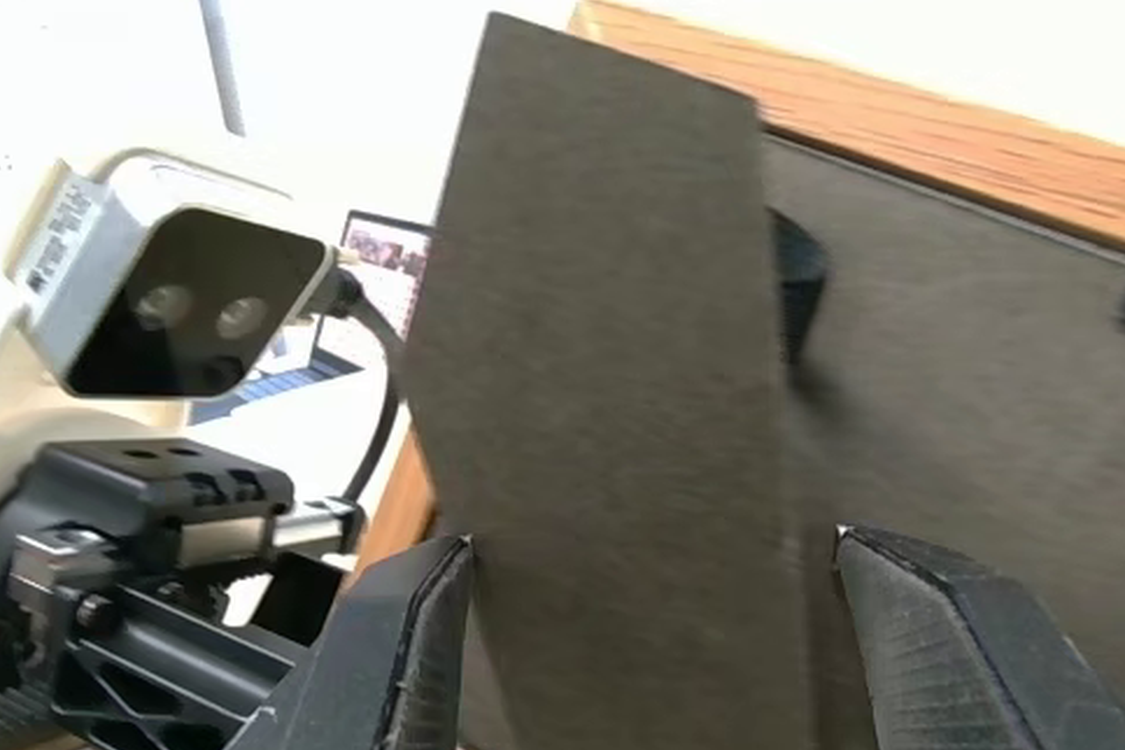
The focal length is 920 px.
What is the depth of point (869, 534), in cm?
9.8
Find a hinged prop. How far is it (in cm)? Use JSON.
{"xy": [625, 529], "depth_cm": 10.2}
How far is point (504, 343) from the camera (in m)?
0.10
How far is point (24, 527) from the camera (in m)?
0.15
